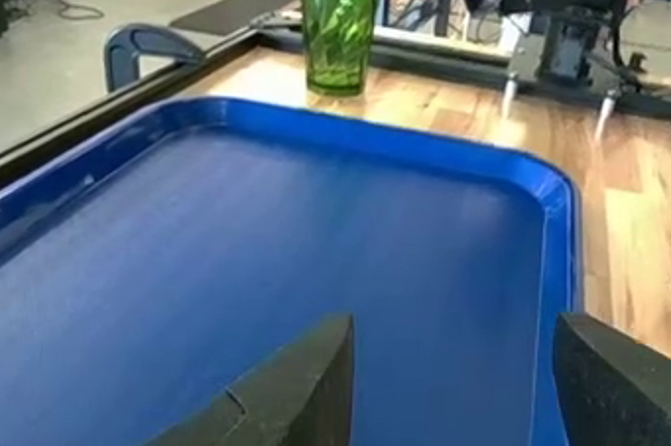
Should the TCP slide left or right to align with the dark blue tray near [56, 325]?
Left
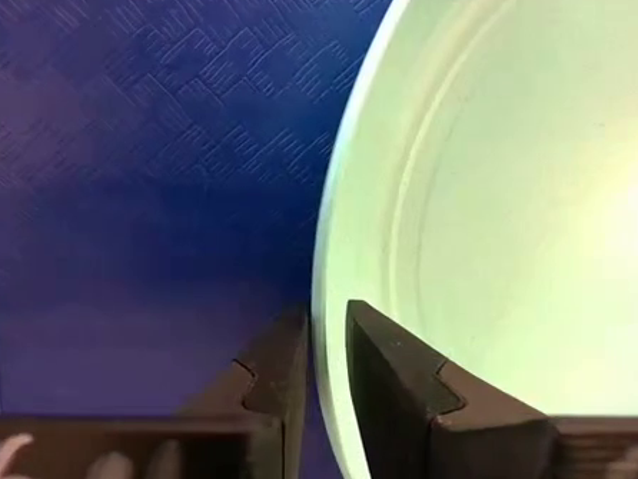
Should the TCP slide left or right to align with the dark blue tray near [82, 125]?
Left
